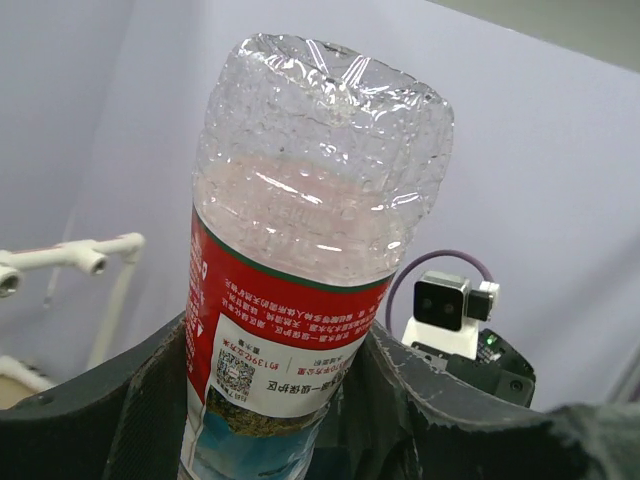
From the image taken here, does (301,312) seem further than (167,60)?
No

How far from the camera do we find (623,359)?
686 millimetres

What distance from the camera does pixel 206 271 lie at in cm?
10.5

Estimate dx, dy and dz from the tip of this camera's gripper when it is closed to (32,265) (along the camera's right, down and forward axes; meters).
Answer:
(-0.336, 0.006, 0.357)

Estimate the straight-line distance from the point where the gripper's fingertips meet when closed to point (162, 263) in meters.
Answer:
0.757

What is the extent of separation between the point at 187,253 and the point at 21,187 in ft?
1.002

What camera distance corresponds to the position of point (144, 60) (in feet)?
2.567

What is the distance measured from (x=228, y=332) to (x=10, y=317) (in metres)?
0.938

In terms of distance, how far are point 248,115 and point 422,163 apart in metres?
0.045

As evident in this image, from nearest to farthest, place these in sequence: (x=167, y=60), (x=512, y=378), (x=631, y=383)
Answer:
(x=512, y=378) < (x=631, y=383) < (x=167, y=60)

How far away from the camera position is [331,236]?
0.099 metres

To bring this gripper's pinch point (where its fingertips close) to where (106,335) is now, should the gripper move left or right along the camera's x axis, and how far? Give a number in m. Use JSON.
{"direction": "left", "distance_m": 0.377}

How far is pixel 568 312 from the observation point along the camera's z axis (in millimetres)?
690

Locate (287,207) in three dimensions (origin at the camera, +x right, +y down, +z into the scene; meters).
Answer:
(-0.008, -0.007, 0.098)

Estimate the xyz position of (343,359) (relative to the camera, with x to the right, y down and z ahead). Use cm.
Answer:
(0.6, 3.1, 11.3)

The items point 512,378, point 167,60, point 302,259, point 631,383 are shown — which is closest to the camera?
point 302,259

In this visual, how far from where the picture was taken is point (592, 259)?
2.211 ft

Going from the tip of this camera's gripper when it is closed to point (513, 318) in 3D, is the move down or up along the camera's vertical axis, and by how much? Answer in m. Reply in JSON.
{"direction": "down", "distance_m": 0.101}

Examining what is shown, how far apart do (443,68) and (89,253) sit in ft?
1.954

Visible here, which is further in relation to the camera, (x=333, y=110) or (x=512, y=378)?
(x=512, y=378)

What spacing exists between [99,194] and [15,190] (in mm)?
160

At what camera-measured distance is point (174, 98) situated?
783mm

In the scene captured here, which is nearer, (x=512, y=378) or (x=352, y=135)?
(x=352, y=135)

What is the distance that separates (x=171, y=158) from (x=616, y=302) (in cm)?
78.6

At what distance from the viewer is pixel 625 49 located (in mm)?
707

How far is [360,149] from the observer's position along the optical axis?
0.102m

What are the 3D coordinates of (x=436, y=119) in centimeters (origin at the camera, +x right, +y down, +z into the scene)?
(2.9, -3.1, 11.1)
